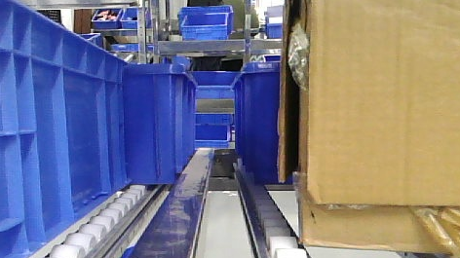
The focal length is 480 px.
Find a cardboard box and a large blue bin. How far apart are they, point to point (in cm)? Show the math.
Cardboard box: pixel (398, 137), depth ≈ 34.0 cm
Large blue bin: pixel (160, 109), depth ≈ 67.5 cm
Difference across the image ≈ 19.8 cm
Depth difference = 67.5 - 34.0 = 33.5 cm
Total distance = √(difference across the image² + depth difference²) = √(19.8² + 33.5²) = 38.9 cm
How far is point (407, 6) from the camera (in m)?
0.33
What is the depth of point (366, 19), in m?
0.34
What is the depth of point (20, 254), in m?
0.31
